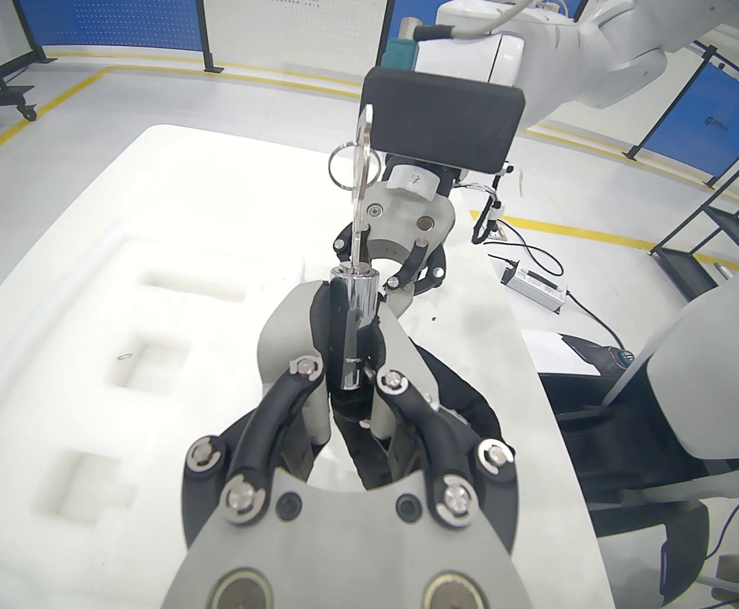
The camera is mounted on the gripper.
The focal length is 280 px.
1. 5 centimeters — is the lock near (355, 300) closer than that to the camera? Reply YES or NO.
NO
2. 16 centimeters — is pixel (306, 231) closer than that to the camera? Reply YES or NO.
NO
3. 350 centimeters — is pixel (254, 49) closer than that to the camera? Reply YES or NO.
YES
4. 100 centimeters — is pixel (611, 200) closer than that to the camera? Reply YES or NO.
NO
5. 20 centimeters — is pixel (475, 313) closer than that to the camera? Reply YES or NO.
NO
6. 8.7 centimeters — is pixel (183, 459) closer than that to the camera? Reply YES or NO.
NO
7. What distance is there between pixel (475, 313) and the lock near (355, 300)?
Close to 31.4 centimeters.
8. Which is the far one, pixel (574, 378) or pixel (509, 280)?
Pixel (509, 280), it's more distant.
